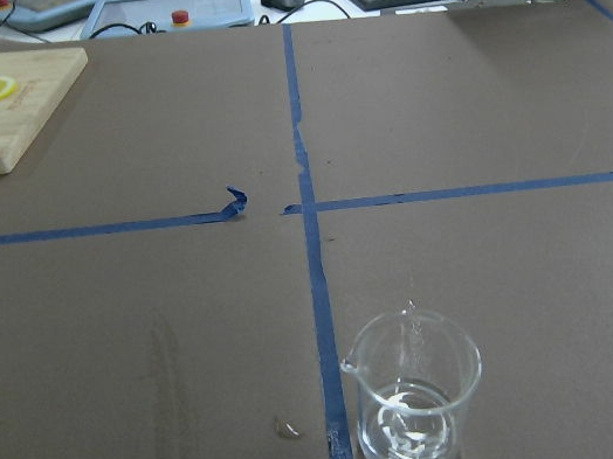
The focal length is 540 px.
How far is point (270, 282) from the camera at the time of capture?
0.334 m

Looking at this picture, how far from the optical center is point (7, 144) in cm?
45.2

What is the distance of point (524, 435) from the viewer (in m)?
0.246

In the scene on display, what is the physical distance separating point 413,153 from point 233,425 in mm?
264

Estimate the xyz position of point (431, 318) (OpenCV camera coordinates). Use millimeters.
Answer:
(70, 50, 302)

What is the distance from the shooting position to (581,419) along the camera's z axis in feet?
0.816

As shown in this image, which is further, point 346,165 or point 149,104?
point 149,104

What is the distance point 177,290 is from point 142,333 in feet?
0.115

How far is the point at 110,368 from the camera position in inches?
11.53

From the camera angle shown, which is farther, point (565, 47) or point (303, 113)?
point (565, 47)

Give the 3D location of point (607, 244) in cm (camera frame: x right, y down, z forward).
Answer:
(19.2, 1.0, 33.8)

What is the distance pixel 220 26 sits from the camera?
920 millimetres

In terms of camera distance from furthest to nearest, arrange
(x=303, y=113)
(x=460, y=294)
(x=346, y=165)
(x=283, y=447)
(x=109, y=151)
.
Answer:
(x=303, y=113) → (x=109, y=151) → (x=346, y=165) → (x=460, y=294) → (x=283, y=447)

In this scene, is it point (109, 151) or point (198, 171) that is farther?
point (109, 151)

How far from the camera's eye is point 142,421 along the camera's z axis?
0.266 meters

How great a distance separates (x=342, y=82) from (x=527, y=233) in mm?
272

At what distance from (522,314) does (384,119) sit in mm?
240

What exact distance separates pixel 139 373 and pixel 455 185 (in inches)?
9.86

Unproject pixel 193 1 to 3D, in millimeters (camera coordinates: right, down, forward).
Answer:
(-216, -437, 1032)

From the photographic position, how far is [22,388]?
287mm

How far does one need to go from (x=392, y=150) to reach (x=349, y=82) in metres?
0.137

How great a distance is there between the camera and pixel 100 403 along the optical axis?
0.905 feet

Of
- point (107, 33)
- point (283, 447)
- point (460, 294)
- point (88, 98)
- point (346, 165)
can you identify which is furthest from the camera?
point (107, 33)
